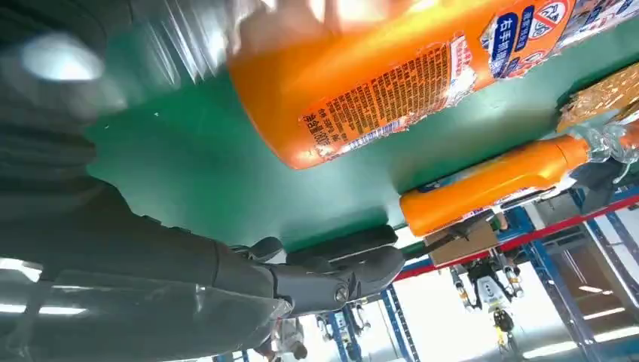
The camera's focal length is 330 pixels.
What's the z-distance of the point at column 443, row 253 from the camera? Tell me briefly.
That's 109.4 cm.
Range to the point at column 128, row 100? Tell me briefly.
Around 17.6 cm.
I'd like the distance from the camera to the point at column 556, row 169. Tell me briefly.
I'd estimate 43.4 cm.
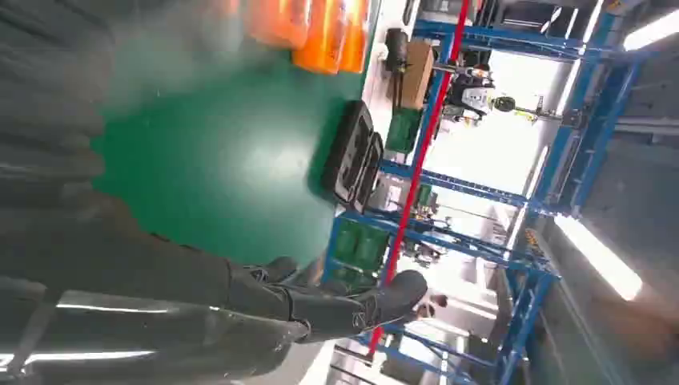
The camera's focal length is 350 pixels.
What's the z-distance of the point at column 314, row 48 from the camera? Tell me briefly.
That's 53.2 cm.
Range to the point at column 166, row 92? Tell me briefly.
Around 35.6 cm.
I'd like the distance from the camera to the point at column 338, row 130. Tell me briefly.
I'd estimate 88.8 cm.
